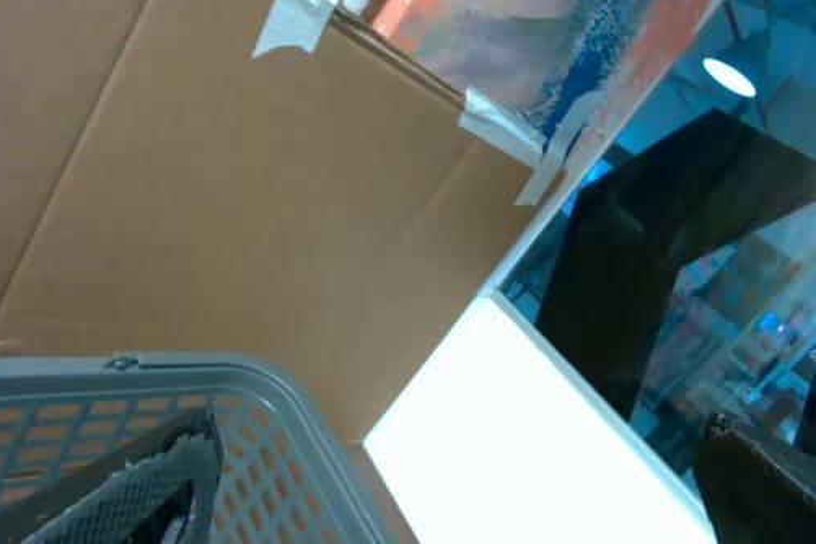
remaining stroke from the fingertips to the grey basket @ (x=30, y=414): 0.225 metres
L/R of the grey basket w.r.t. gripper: left
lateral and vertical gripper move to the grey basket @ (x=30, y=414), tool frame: left 0.317 metres / down 0.208 metres
